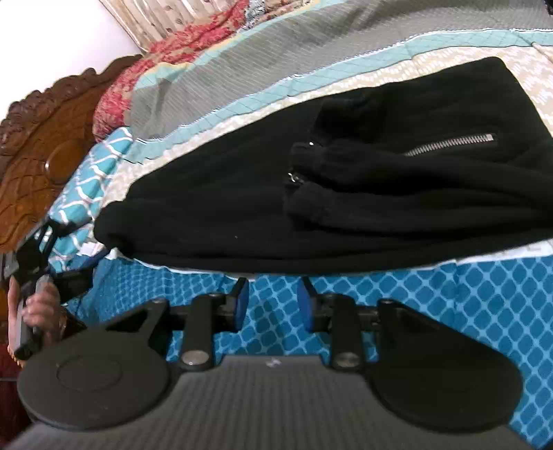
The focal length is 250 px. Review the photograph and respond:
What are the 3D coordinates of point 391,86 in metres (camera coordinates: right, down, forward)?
(0.112, -0.128, 0.201)

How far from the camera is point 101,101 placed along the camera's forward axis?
835 mm

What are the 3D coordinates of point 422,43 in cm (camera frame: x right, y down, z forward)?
(24.5, -29.2, 29.2)

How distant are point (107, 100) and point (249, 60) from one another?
654mm

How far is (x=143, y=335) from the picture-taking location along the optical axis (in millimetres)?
62

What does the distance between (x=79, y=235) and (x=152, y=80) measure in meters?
0.594

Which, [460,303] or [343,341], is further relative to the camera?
[460,303]

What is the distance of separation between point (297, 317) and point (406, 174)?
12.0 cm

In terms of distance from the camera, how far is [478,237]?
0.120 m

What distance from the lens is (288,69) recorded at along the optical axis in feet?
1.652

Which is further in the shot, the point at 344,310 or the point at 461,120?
the point at 461,120

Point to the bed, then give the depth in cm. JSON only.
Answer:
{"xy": [242, 80], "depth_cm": 59.5}

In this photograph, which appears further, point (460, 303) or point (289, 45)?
point (289, 45)

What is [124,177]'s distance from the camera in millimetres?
705

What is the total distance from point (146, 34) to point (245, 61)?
1115 mm

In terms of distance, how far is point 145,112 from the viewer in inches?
30.63

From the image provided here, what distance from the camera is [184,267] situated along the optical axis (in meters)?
0.259

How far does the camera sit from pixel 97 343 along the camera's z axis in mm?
52
